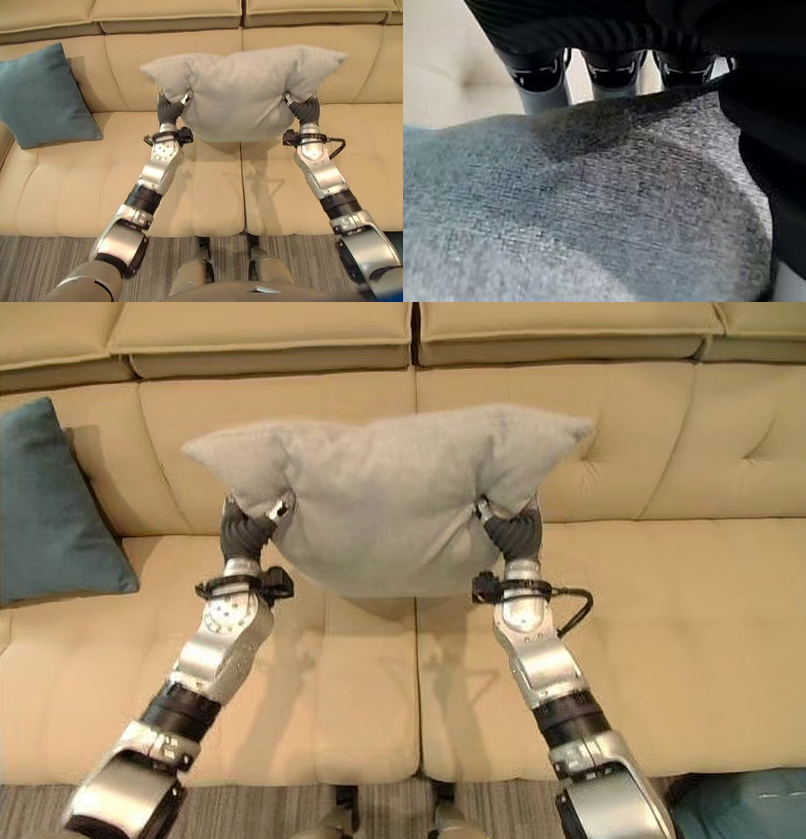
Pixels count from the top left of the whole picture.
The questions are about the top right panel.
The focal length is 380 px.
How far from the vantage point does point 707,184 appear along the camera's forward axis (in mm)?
103

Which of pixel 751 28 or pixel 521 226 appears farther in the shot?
pixel 521 226

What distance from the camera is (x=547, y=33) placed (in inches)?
4.00

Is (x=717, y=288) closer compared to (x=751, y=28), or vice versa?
(x=751, y=28)

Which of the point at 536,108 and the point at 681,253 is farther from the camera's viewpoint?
the point at 536,108

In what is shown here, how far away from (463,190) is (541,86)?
0.047 metres

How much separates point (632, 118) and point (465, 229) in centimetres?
5.2

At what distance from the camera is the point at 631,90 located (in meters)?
0.153

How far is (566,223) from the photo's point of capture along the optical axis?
0.331 feet

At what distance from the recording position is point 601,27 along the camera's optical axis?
0.096m

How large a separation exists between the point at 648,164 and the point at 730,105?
3.8 centimetres

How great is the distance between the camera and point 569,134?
4.22 inches

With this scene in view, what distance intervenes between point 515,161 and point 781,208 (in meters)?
0.068

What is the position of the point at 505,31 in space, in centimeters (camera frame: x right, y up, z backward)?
(-2.2, 2.7, -10.3)

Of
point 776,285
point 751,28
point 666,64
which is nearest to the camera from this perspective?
point 751,28

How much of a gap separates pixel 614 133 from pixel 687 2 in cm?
4.8

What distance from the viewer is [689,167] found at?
104 mm

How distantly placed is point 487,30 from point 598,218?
0.052 metres

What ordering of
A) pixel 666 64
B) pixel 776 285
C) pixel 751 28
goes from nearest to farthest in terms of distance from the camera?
pixel 751 28 → pixel 776 285 → pixel 666 64

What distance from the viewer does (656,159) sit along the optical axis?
0.344 feet

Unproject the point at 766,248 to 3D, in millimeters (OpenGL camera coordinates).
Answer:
(43, -25, -95)

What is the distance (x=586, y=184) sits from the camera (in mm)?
103

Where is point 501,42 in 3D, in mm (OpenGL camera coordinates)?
(-24, 26, -108)
